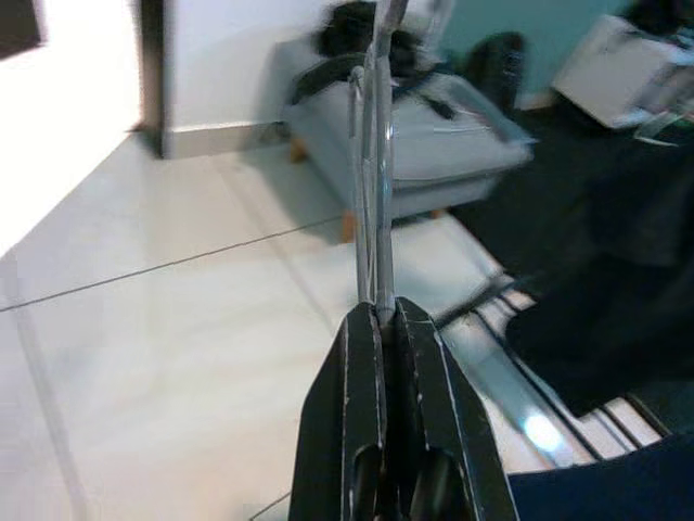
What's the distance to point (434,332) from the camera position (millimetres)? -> ~86 mm
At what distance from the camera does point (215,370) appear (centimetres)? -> ~85 cm
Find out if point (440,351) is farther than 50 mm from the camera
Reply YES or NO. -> YES
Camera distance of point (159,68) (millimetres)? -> ~1025 mm
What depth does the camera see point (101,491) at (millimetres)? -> ~706 mm
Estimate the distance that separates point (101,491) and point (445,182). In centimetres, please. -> ~83 cm
